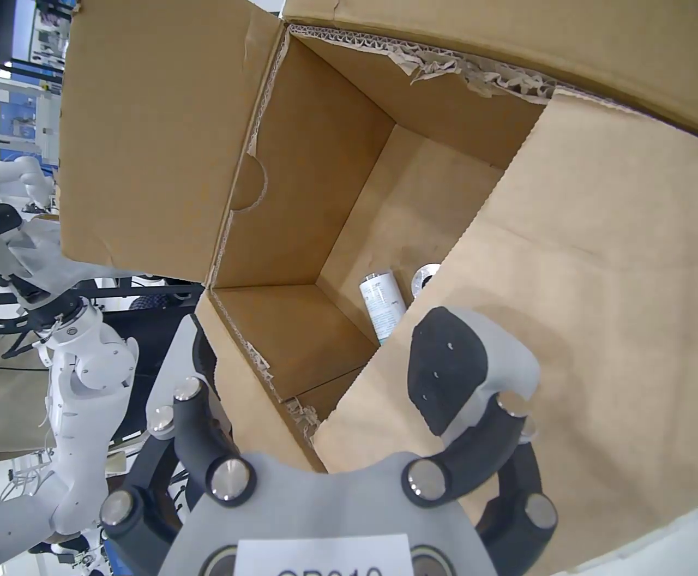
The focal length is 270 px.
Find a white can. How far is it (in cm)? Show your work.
Pixel: (382, 311)
Endpoints: (367, 312), (402, 299)
Apparent span = √((402 - 367)² + (312 - 299)²) = 37 px
True span ≈ 3.9 cm
Depth = focal length × true span / apparent span = 270 × 3.9 / 37 = 28.5 cm
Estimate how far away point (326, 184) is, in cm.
28.3
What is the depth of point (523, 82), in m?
0.10
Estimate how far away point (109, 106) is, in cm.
16.9
